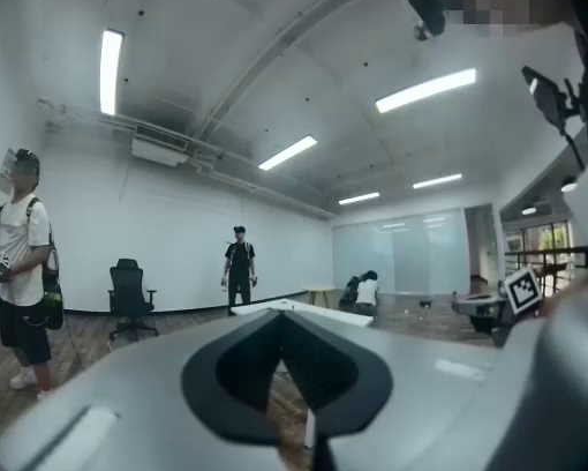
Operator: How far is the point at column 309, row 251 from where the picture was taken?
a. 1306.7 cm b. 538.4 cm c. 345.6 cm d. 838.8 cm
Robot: b.
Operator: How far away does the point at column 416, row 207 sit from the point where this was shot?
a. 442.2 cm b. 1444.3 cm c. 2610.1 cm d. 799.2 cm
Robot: a.
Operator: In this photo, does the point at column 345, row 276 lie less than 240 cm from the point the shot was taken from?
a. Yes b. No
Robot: b.
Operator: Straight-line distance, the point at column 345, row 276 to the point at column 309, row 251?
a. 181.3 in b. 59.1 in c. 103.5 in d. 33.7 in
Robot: b.
